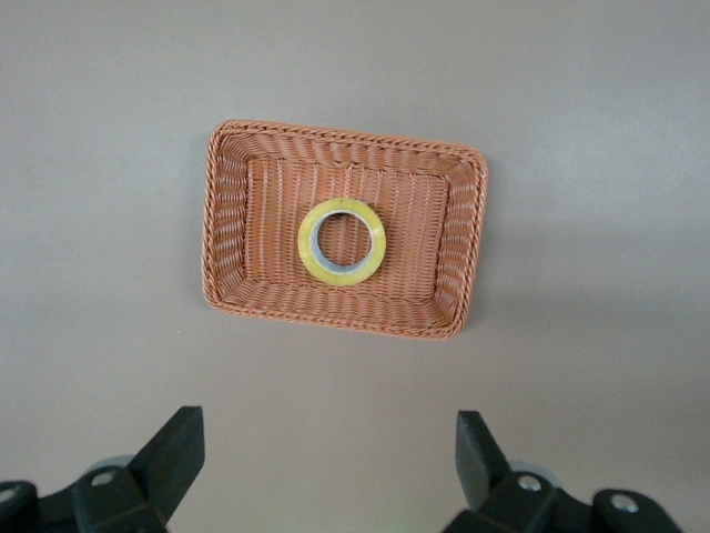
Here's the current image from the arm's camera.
What's the minimum gripper opening that fits around the tape, in metres? A rough figure will do.
0.11 m.

distance from camera to the tape, in metres? A rough figure will do.
0.54 m.

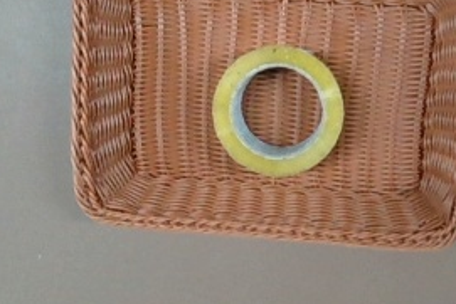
distance from camera to the tape, in metres? A rough figure will do.
0.61 m.

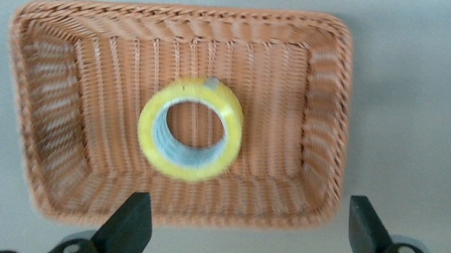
distance from camera to the tape, in metres? A rough figure will do.
0.38 m.

